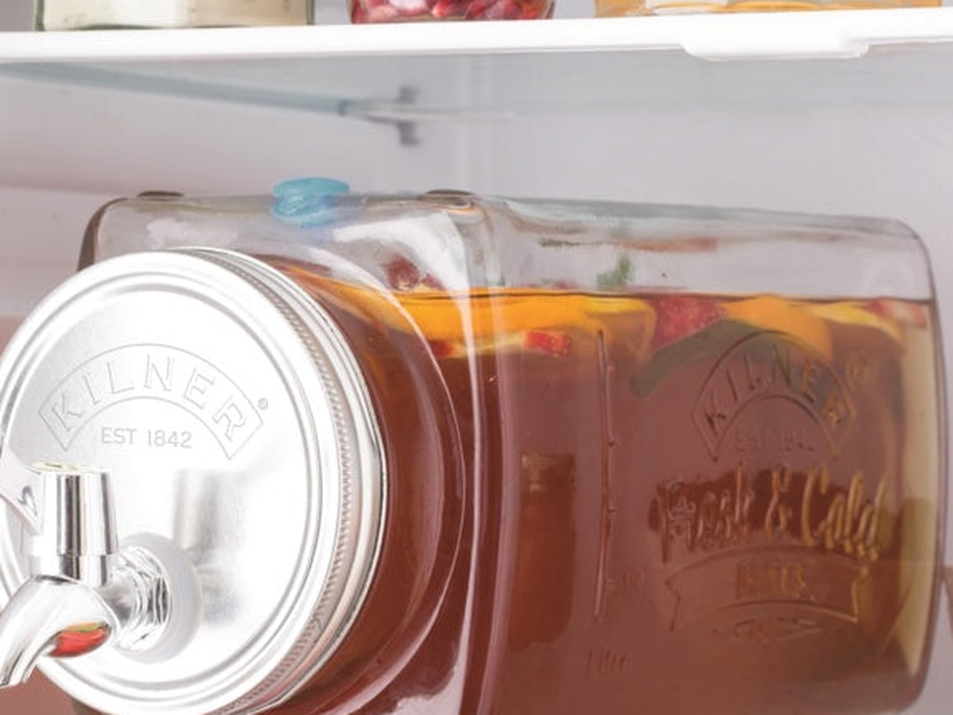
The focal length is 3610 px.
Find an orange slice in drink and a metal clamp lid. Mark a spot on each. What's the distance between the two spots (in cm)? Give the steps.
Orange slice in drink: pixel (785, 320), depth ≈ 96.7 cm
Metal clamp lid: pixel (182, 487), depth ≈ 89.8 cm
Difference in the image plane ≈ 16.3 cm
Depth difference = 96.7 - 89.8 = 6.9 cm
Total distance = √(difference in the image plane² + depth difference²) = √(16.3² + 6.9²) = 17.7 cm
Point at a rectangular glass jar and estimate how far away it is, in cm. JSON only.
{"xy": [601, 480], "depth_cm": 90.8}
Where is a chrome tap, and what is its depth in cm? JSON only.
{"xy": [60, 560], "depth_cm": 86.8}
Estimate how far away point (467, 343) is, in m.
0.90
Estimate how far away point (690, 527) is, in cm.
93.1
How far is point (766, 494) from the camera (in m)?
0.95
